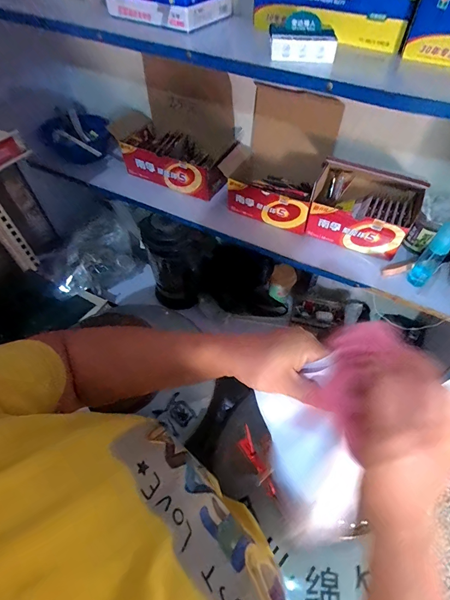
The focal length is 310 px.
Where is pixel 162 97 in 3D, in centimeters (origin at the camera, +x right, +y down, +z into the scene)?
(-15.4, -50.7, 80.9)

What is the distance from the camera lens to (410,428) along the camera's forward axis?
0.208m

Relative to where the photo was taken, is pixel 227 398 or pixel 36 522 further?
pixel 227 398

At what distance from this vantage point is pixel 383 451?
212 millimetres

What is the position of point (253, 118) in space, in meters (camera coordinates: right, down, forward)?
(0.067, -0.418, 0.726)

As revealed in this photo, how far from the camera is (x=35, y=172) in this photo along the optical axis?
2.675 feet

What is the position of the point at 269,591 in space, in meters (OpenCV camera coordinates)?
(0.034, 0.221, 0.234)

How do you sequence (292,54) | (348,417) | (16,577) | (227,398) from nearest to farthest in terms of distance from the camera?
(16,577) → (348,417) → (292,54) → (227,398)

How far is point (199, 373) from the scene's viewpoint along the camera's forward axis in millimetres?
310

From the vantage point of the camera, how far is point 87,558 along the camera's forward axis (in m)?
0.181

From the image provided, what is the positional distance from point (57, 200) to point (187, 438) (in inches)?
28.17

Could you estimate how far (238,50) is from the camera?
2.279 feet

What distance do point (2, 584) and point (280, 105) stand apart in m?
0.832

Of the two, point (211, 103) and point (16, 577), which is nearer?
point (16, 577)

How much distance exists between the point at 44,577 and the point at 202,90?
36.54 inches

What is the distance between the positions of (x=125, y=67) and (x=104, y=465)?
953 mm

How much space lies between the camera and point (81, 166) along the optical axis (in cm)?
88.7

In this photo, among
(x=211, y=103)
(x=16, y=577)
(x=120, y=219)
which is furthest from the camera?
(x=120, y=219)

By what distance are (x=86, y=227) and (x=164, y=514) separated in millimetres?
889

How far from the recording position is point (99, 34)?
0.543 meters

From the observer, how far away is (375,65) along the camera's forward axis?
0.480 meters

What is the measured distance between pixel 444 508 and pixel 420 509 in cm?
131.9

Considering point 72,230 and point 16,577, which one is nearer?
point 16,577
